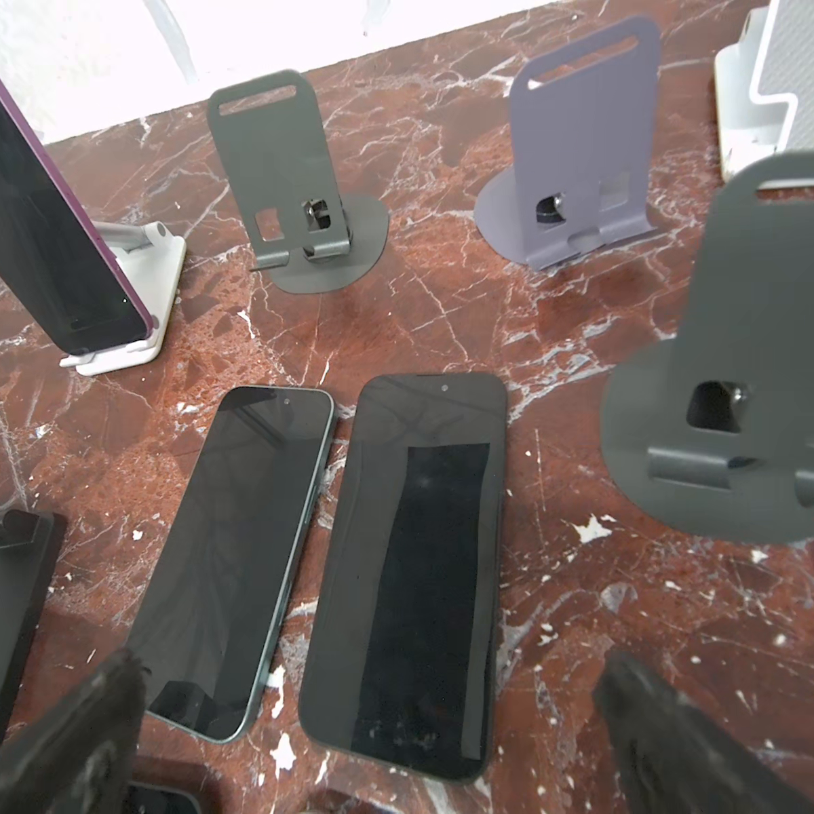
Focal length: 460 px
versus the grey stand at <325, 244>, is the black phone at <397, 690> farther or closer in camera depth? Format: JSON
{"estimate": "closer"}
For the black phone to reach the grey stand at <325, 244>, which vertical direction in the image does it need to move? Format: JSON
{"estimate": "up"}
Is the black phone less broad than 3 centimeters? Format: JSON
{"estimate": false}
